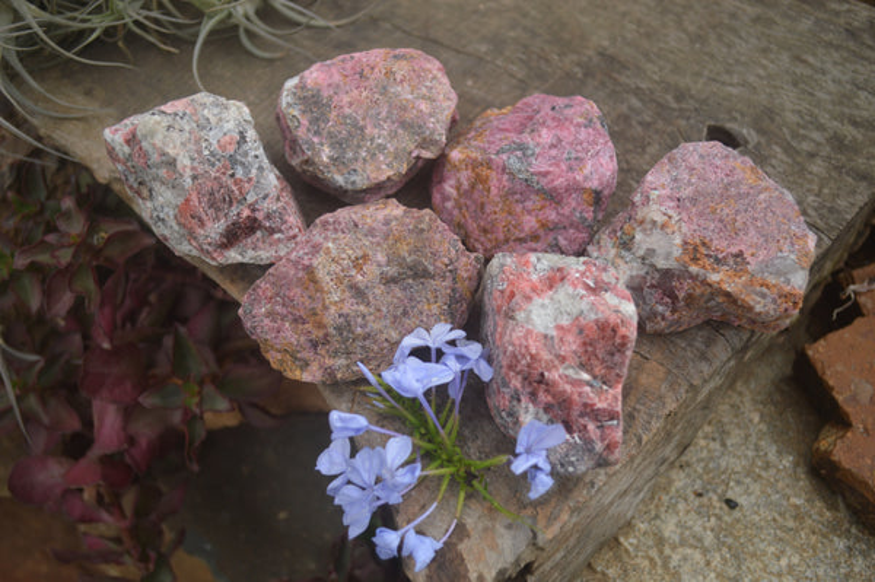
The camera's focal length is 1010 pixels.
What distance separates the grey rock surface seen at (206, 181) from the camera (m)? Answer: about 0.376 m
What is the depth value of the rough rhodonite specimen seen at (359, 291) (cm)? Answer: about 36.5 cm
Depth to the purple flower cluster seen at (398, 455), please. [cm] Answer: about 32.2 cm
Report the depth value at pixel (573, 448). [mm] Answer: about 336 mm
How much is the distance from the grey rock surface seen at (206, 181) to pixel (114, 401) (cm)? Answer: about 12.4 cm
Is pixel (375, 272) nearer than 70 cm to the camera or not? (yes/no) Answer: yes
